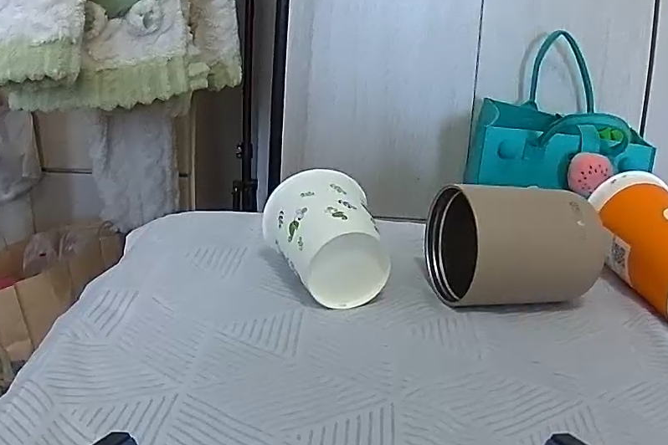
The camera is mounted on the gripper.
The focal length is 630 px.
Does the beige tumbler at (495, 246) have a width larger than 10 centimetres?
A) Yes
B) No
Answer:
B
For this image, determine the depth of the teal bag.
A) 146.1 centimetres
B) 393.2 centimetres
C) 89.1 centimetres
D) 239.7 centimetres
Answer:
C
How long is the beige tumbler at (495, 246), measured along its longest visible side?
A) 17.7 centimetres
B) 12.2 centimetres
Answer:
B
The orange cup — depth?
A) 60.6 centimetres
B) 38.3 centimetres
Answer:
B
